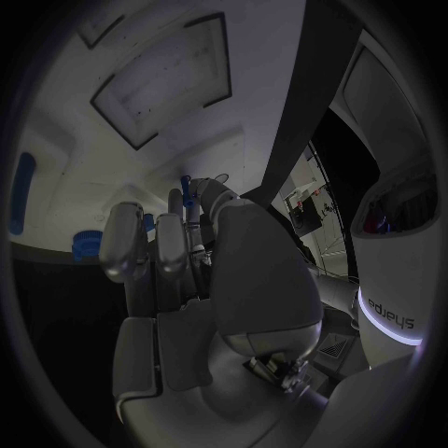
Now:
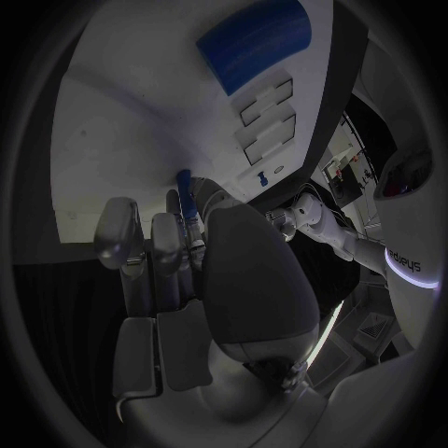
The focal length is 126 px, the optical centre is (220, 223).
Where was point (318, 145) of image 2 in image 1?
[284, 158]
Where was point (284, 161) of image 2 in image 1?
[228, 167]
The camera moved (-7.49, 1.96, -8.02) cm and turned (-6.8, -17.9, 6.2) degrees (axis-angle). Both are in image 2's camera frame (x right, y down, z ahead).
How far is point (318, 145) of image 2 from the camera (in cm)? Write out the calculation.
Same point in image 1: (284, 158)
Lens distortion: too large to triangulate
Depth by eye ~ 22.0 cm
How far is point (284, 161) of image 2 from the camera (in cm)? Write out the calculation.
Same point in image 1: (228, 167)
Lens distortion: too large to triangulate
Depth by eye ~ 21.5 cm
